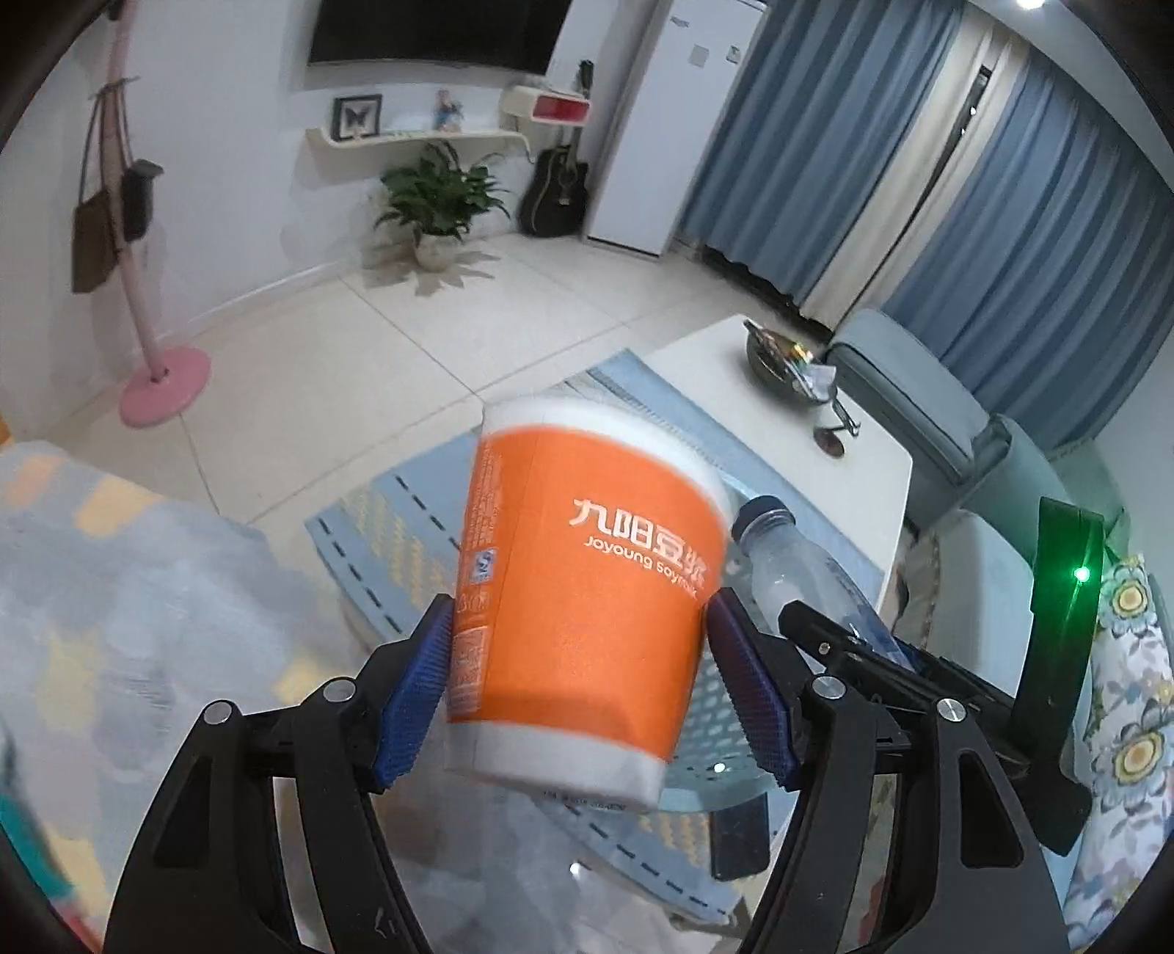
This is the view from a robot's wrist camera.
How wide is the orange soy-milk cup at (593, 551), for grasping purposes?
2.5 in

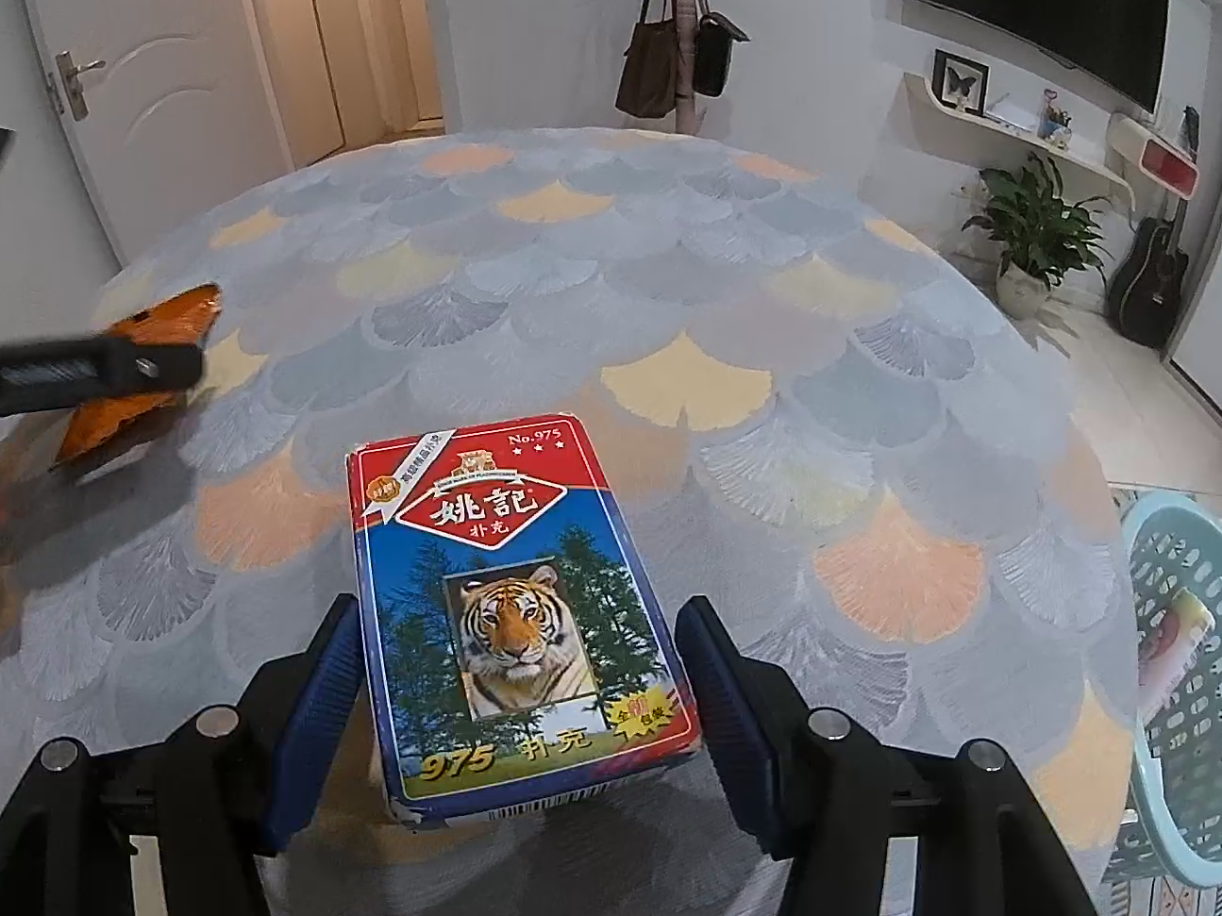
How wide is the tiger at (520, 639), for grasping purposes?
0.8 in

